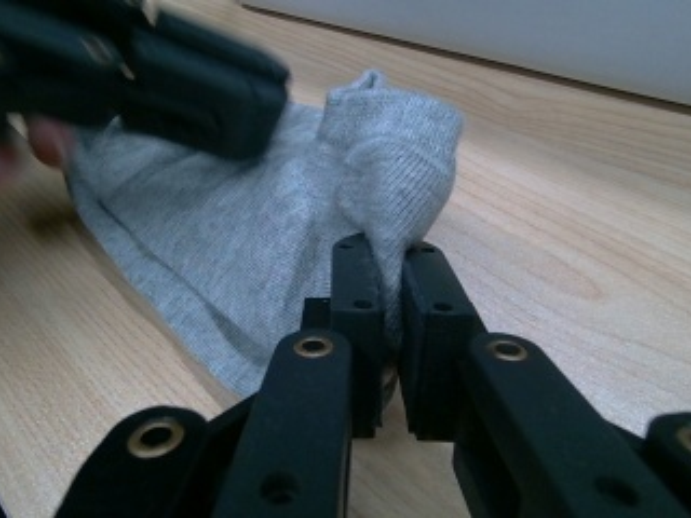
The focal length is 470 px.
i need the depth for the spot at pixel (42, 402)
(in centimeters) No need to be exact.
13 centimeters from the camera.
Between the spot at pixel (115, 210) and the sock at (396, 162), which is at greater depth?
I'd go with the spot at pixel (115, 210).
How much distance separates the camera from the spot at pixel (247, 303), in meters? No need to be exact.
Roughly 0.11 meters from the viewpoint.
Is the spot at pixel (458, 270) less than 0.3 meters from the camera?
Yep
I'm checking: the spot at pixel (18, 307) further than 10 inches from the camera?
Nope
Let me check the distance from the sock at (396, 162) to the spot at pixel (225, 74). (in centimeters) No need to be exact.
It's about 5 centimeters.
